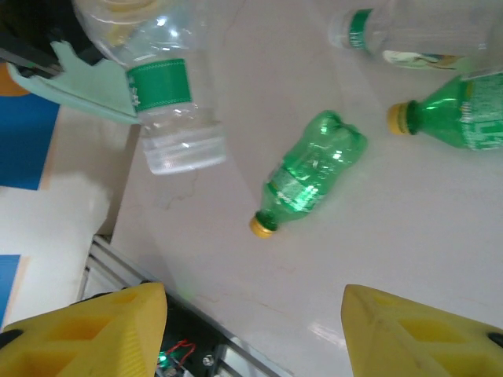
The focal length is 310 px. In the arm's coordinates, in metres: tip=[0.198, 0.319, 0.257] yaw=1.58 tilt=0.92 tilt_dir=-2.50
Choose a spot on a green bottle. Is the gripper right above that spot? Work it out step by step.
Green bottle: at (331, 145)
Spot straight below the gripper: (416, 274)
Gap right in the image ≈ -0.052 m
Gap up in the image ≈ 0.120 m
Image right, in the arm's axes = (cos(yaw), sin(yaw)) = (cos(1.58), sin(1.58)) = (-0.009, 1.000)
Image up, in the arm's axes = (-sin(yaw), cos(yaw)) = (-1.000, -0.009)
Move = gap right × image right + gap up × image up = -0.052 × (-0.009, 1.000) + 0.120 × (-1.000, -0.009) = (-0.120, -0.053) m
Goal = tip + move = (0.198, 0.319) + (-0.120, -0.053) = (0.078, 0.266) m
Distance to move = √((-0.120)² + (-0.053)²) = 0.131 m
Lined up (within 0.02 m)? 0.131 ≥ 0.02, so no
